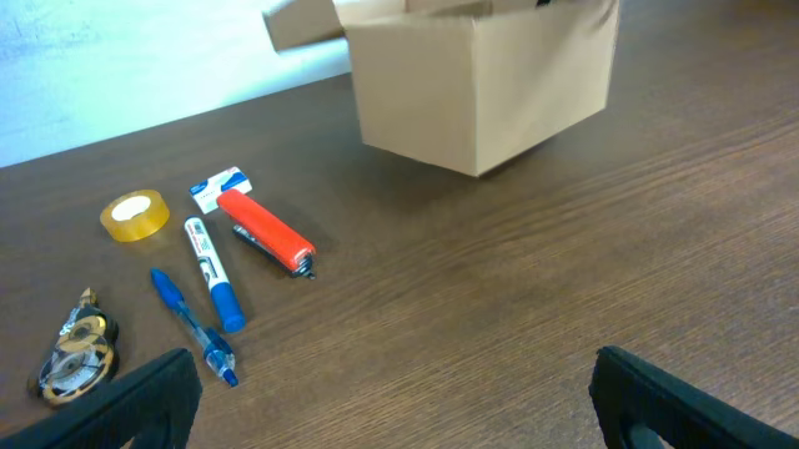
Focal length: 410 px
[INFO] tool-frame up/down offset to the box located at (481,74): up 4.7 cm
[INFO] the blue pen located at (217,353) forward distance from tips along the gripper's axis: 12.7 cm
[INFO] the blue pen located at (217,353) L/R of the fingertips: left
[INFO] tool tip to the yellow tape roll located at (134,216): 36.6 cm
